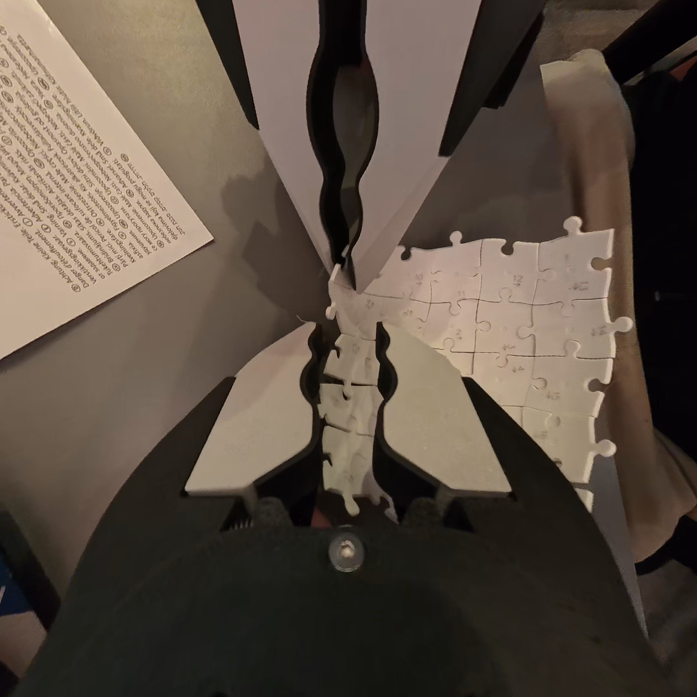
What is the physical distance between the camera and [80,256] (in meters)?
0.113

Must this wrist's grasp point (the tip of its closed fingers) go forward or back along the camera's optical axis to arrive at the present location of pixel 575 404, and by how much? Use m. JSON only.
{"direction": "back", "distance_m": 0.026}

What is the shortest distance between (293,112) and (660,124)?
299 mm

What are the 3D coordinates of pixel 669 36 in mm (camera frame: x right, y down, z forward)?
(281, -272, 255)

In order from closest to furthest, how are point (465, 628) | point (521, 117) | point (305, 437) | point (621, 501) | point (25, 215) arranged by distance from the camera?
point (465, 628) → point (305, 437) → point (25, 215) → point (521, 117) → point (621, 501)

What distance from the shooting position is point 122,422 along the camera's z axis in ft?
0.395

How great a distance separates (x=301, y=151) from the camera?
93mm

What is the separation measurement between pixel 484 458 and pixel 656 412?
0.295 m

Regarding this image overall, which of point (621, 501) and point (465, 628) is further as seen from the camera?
point (621, 501)

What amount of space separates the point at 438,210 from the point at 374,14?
0.359ft

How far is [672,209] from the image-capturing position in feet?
0.654

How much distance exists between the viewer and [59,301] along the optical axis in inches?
4.35

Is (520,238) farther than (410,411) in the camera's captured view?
Yes

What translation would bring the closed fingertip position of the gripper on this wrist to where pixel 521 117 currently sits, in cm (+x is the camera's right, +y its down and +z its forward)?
(10.8, -13.4, 4.0)

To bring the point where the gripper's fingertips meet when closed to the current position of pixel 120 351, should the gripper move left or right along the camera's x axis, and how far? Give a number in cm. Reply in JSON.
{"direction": "left", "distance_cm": 9.3}

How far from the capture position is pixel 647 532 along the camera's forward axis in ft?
0.834

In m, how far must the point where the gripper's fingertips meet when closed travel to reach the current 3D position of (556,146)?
0.191

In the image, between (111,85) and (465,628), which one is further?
(111,85)

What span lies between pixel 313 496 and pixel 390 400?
9.3cm

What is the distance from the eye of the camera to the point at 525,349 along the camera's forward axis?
0.132 metres

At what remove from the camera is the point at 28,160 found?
0.347 feet

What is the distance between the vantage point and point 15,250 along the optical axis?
0.106m

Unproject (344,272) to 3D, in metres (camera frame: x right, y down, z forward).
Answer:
(-0.002, -0.032, 0.122)

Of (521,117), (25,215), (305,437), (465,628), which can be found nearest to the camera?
(465,628)

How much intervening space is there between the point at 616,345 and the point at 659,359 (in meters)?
0.032

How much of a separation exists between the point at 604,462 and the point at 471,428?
233 mm

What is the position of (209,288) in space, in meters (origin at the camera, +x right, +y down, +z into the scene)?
(-0.061, -0.027, 0.129)
